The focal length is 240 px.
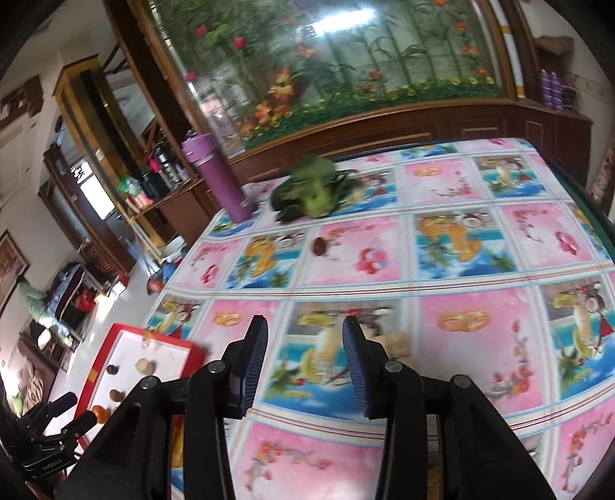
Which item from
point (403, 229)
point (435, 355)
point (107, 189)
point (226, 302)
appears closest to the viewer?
point (435, 355)

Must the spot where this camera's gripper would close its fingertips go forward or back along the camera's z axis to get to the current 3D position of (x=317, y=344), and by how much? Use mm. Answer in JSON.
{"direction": "forward", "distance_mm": 102}

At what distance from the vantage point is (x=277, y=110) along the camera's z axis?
1085 millimetres

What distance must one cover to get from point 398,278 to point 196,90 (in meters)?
1.52

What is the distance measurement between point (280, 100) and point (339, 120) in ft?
1.11

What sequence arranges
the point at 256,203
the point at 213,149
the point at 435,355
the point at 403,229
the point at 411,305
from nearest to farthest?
the point at 435,355
the point at 411,305
the point at 403,229
the point at 213,149
the point at 256,203

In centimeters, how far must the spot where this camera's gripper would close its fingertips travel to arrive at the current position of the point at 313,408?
11.0

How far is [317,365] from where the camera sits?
21.4 centimetres

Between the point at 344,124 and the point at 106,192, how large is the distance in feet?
7.05

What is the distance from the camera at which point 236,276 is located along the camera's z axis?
37.2 cm

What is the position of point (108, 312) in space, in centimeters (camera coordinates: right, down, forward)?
(-260.3, 69.1, 229.4)

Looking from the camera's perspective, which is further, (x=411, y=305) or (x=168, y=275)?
(x=168, y=275)

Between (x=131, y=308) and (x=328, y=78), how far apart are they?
2761mm

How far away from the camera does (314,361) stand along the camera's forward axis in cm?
21.8

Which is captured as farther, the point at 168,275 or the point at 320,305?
the point at 168,275

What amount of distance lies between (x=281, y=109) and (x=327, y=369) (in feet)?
4.18

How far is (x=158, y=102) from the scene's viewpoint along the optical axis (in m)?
1.07

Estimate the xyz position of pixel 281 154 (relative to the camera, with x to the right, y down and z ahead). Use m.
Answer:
(-0.126, -0.581, 1.207)

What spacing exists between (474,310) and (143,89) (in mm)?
1845

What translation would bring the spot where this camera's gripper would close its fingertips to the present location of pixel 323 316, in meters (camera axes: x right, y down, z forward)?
(0.019, 0.025, 0.125)

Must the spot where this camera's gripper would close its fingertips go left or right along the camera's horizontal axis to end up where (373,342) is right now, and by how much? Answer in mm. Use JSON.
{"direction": "right", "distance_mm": 28}

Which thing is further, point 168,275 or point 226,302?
point 168,275

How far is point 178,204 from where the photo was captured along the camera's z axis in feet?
4.66

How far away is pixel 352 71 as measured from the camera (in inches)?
35.07

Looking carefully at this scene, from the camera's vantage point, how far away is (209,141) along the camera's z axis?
1.346 feet

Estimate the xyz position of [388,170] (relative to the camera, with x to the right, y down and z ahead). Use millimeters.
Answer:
(162, -174, 416)

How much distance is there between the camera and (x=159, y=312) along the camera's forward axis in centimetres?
37.2
